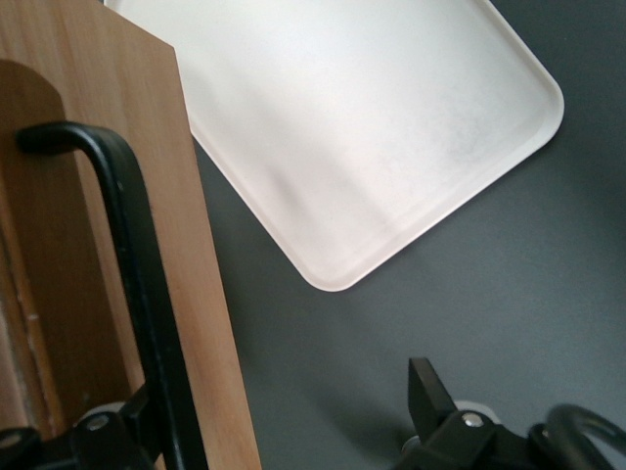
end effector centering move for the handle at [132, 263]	4.3 cm to the left / 5.1 cm up.
